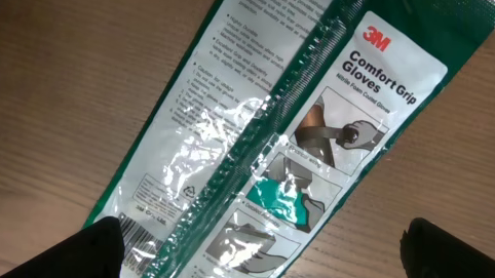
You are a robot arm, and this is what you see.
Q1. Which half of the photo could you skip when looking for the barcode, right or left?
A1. right

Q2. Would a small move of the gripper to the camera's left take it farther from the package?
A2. yes

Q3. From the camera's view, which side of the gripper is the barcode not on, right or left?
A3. right

